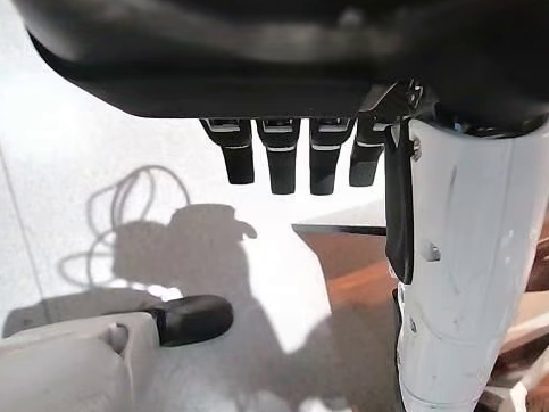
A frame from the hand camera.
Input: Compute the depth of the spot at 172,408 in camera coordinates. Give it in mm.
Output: Maybe 522mm.
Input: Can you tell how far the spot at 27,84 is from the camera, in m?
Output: Around 0.561m.
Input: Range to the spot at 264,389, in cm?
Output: I'd say 55.3cm.
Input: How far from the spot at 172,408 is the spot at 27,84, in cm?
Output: My estimate is 50.0cm.
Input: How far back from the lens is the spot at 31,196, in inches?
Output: I'd estimate 20.9in.
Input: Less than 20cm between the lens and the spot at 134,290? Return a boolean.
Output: False
